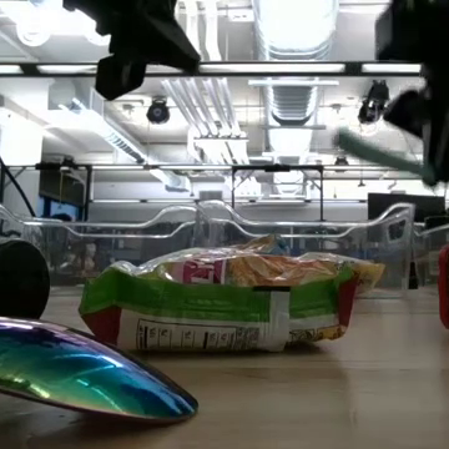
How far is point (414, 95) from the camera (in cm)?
37.6
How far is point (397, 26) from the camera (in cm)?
29.5
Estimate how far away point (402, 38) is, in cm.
30.6
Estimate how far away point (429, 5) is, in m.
0.277
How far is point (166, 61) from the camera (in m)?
0.414
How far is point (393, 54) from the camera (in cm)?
32.9
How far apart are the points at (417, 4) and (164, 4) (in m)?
0.254
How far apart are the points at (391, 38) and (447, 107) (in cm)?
6.7
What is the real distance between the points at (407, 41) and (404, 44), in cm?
0.4
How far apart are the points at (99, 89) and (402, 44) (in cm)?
32.9
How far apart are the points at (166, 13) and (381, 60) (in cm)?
22.3
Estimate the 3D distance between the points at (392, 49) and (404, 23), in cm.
3.0
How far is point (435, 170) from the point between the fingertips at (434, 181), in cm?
1.1
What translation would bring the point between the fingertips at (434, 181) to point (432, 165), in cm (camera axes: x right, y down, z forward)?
0.0, -1.3, 0.5
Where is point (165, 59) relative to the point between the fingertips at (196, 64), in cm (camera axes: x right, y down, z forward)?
-3.0, -0.3, -0.5
